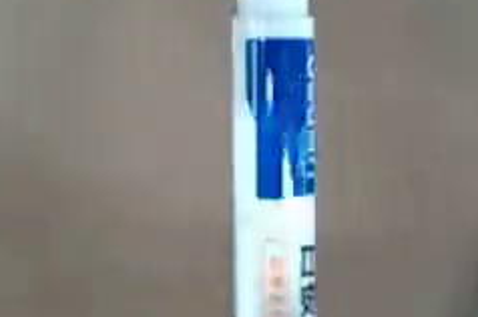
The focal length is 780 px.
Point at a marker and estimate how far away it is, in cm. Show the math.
Location: (274, 143)
Endpoints: (235, 232), (314, 232)
Size in pixels = 314 − 235 = 79 px
True size ≈ 1.4 cm
Depth = focal length × true size ÷ size in pixels = 780 × 1.4 ÷ 79 = 13.8 cm
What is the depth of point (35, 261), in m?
0.24
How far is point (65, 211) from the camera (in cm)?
23.7
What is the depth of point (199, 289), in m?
0.25
